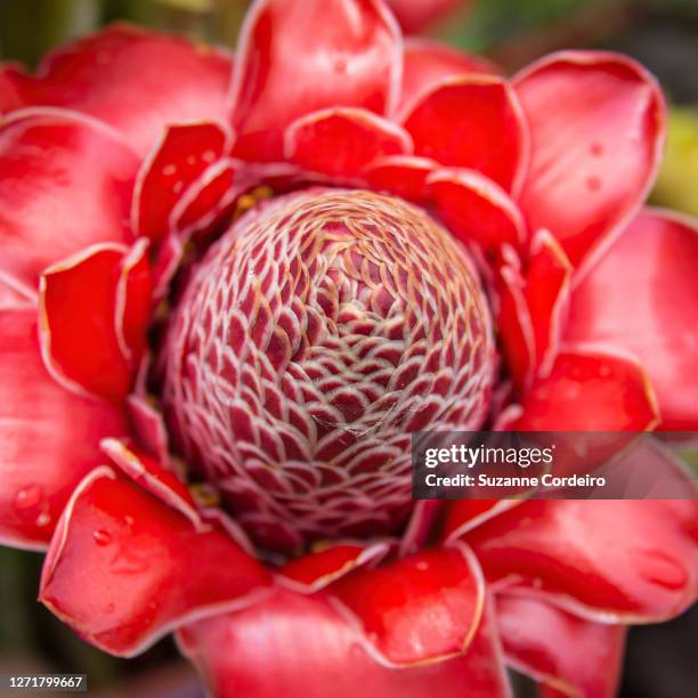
Work out how far the spot at pixel (139, 62) is from the camera's viewpoint.
A) 0.565 m
B) 0.056 m
C) 0.262 m
D) 0.122 m
Answer:
C)
Please give distance of the waxy red petal located at (138, 567) from the flower center cone located at (324, 360).
A) 0.027 m
B) 0.016 m
C) 0.047 m
Answer:
C)
How far is the waxy red petal located at (138, 567) from where the picture was taken?
A) 0.711 m
B) 1.278 m
C) 0.220 m
D) 0.395 m
Answer:
C)
Depth estimate for the flower center cone, please.
A) 0.434 m
B) 0.216 m
Answer:
B)
What is the distance between the camera and the spot at pixel (643, 561)?
A) 0.367 m
B) 0.232 m
Answer:
B)
